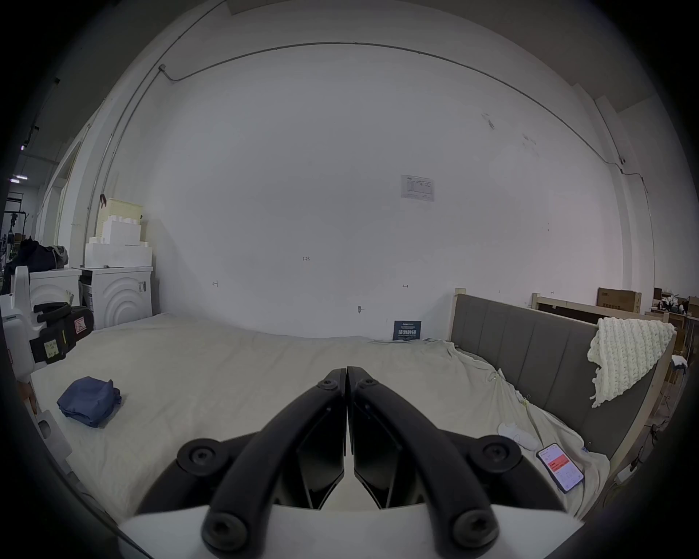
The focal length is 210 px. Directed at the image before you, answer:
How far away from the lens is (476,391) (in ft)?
1.834

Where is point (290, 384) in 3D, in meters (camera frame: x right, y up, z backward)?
(-0.203, -0.357, -0.631)

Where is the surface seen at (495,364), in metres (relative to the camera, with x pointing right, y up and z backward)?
(0.600, -0.348, -0.670)

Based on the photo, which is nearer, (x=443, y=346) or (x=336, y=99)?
(x=443, y=346)

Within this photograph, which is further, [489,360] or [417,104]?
[417,104]

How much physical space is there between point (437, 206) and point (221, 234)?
143.8cm

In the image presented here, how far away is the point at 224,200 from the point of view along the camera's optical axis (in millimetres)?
1187

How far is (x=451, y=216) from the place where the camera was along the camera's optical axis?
3.973 ft

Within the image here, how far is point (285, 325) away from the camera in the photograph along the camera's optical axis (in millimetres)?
1229

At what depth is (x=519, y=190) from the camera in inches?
46.76

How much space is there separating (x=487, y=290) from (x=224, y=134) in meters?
2.282

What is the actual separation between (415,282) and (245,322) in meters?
1.115

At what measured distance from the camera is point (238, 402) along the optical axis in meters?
0.481

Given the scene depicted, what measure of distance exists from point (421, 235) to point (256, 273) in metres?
1.055

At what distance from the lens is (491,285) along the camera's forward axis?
1.234 m

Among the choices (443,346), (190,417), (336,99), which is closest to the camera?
(190,417)

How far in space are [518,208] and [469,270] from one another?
0.715 m

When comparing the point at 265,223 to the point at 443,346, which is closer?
the point at 443,346

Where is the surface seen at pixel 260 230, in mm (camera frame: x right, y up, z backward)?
(-563, 310, -1203)

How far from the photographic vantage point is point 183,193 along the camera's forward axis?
1176 millimetres

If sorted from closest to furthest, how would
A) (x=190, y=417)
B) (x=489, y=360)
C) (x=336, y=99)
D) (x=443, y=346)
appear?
(x=190, y=417) → (x=489, y=360) → (x=443, y=346) → (x=336, y=99)

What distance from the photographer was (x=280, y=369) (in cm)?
72.4

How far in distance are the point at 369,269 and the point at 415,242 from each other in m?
0.332
